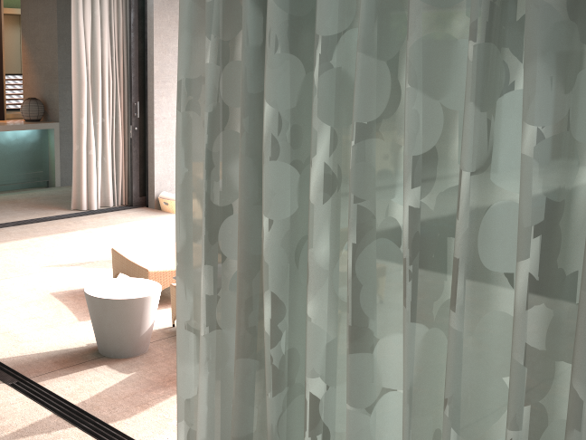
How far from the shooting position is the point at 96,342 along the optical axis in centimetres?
508

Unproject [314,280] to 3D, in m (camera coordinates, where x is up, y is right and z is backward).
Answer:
(-0.17, 0.06, -2.26)

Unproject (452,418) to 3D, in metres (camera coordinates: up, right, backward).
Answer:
(-0.47, 0.38, -1.99)

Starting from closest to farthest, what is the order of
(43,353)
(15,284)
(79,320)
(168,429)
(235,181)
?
(235,181) → (168,429) → (43,353) → (79,320) → (15,284)

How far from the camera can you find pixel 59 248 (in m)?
7.52

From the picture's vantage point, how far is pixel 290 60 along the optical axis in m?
2.21

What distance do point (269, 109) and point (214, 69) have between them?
12.3 inches

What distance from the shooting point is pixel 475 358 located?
1.99 meters

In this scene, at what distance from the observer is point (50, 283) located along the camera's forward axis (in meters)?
6.35

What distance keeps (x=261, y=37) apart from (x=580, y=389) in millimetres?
1252

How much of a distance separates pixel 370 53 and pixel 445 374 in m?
0.85

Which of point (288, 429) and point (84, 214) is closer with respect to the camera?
point (288, 429)

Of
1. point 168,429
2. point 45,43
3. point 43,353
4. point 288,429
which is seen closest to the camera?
point 288,429

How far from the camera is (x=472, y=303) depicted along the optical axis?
194 cm

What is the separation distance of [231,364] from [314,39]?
1.09m

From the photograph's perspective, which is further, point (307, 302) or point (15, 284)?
point (15, 284)

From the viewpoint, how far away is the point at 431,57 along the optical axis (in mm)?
1929

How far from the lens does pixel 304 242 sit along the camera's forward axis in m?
2.35

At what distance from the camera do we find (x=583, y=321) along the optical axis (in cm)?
172

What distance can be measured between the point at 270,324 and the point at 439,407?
522 millimetres

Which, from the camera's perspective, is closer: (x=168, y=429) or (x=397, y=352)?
(x=397, y=352)

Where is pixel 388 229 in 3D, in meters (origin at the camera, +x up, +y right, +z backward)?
(-0.02, 0.25, -2.17)

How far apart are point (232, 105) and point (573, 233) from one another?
1.14 metres
